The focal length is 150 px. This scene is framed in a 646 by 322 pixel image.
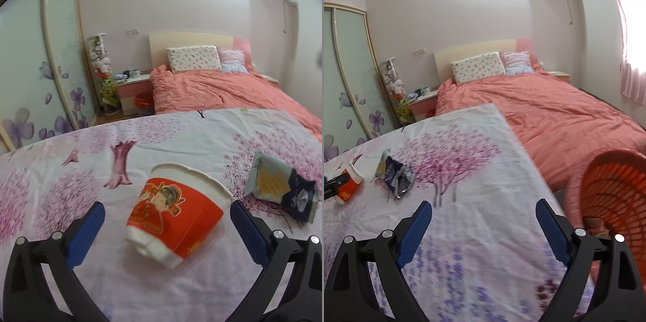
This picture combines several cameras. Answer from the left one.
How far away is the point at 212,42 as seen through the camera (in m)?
1.427

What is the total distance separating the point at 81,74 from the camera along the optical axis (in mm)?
1428

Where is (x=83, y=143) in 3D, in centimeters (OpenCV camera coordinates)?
(-14.7, -3.3, 26.2)

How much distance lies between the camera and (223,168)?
0.186 meters

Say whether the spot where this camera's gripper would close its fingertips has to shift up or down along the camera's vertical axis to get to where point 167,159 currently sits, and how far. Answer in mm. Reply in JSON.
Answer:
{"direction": "up", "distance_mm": 37}

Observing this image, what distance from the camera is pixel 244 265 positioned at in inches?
3.91

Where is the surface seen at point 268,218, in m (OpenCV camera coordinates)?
(0.116, 0.063, 0.126)

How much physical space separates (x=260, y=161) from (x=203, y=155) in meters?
0.080

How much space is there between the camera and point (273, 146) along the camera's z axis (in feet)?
0.669

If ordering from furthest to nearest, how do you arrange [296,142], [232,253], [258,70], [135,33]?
[258,70], [135,33], [296,142], [232,253]

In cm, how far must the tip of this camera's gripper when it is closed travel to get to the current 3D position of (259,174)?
10.7

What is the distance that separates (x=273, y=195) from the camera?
0.128 meters

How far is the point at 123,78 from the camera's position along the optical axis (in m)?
1.549

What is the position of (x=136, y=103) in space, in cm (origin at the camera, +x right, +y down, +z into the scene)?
(-26.7, -62.3, 157.0)

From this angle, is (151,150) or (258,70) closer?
(151,150)

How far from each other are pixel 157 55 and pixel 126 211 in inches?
75.19

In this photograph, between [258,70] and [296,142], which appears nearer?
[296,142]

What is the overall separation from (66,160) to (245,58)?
2.364 meters

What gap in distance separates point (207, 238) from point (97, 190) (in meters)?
0.140

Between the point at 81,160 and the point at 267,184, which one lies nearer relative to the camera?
the point at 267,184

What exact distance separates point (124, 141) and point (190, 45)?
1.884 meters

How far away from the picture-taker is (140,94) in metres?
1.608

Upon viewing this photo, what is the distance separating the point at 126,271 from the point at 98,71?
197.7cm

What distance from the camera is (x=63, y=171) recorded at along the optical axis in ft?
0.701

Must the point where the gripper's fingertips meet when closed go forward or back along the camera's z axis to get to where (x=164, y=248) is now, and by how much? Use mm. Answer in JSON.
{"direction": "back", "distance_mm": 33}

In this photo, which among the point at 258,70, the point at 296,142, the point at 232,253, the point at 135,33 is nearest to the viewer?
the point at 232,253

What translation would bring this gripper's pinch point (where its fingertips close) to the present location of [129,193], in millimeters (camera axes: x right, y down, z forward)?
(-42, 2, 44)
